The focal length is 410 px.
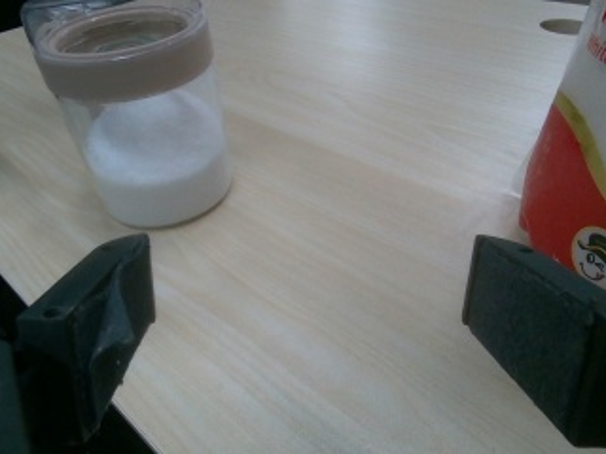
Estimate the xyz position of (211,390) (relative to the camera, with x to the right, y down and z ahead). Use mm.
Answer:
(-35, 62, 154)

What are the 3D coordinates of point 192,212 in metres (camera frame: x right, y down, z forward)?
(-0.061, -0.008, 0.224)

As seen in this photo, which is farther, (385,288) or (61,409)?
(385,288)

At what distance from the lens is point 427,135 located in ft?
0.918

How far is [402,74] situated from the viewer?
34.8cm

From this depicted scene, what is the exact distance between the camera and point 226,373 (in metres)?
0.159

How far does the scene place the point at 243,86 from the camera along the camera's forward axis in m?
0.348

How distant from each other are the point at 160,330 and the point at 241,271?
0.047m

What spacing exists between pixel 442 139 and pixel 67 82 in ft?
0.722

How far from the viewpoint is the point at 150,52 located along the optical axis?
16.2 cm

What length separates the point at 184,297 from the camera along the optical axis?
188mm

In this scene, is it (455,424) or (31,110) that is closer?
(455,424)

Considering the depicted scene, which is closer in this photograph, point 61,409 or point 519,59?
point 61,409

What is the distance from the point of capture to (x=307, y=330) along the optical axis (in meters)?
0.175

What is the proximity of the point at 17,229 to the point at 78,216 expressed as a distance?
35mm

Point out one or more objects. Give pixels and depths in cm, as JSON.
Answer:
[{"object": "jar", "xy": [144, 114], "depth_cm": 17.9}, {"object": "pouch", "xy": [605, 150], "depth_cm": 14.3}]

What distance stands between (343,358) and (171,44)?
0.147 m

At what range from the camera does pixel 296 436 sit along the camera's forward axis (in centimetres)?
14.2
